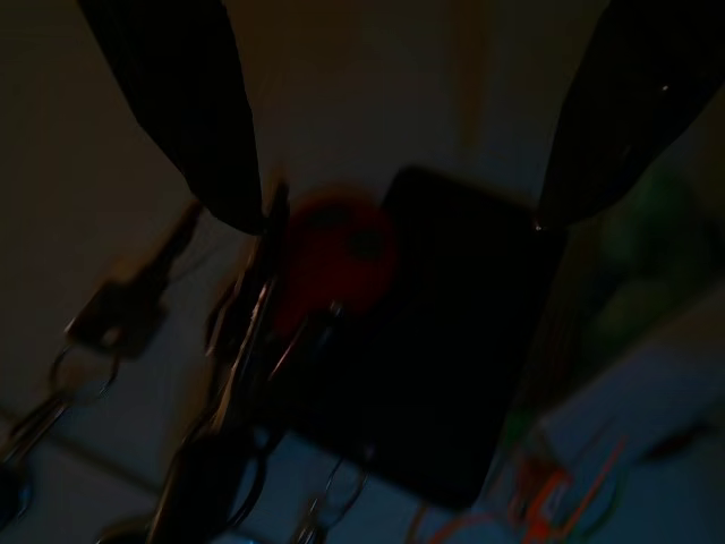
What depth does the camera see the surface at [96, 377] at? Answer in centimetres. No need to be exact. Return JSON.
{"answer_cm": 16}

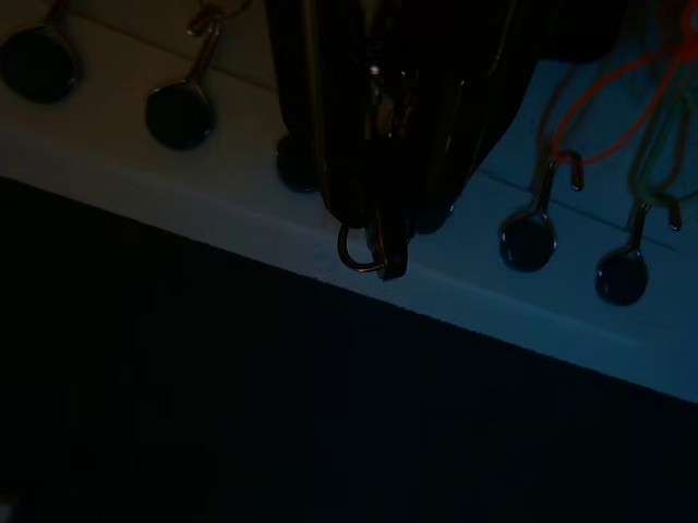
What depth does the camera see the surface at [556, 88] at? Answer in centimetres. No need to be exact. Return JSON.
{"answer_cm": 14}

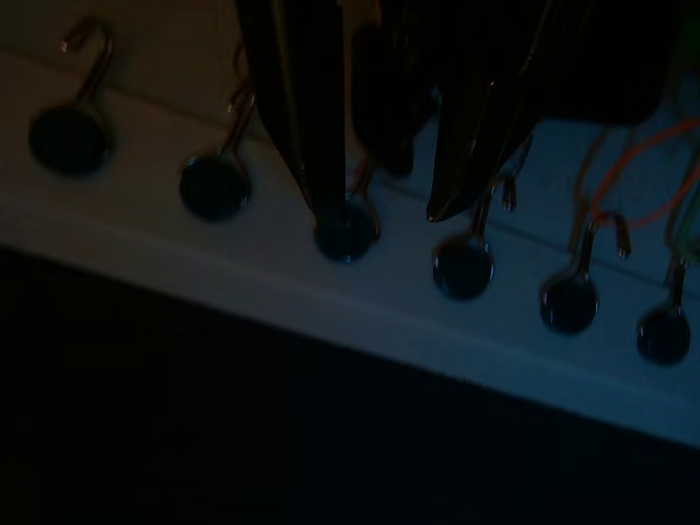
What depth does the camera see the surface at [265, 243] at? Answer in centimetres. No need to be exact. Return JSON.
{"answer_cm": 13}

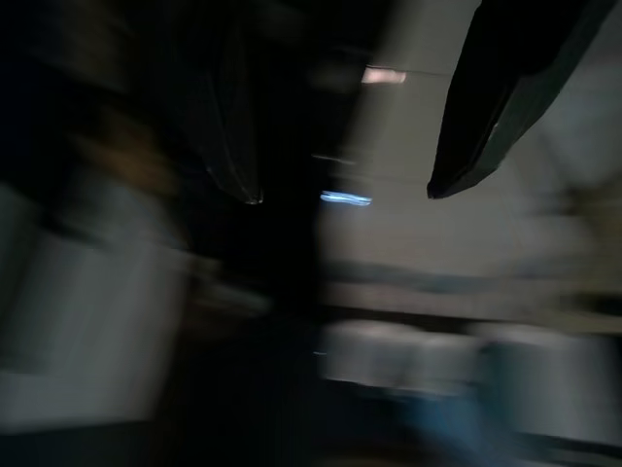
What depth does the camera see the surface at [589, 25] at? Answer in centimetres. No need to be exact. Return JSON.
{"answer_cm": 6}

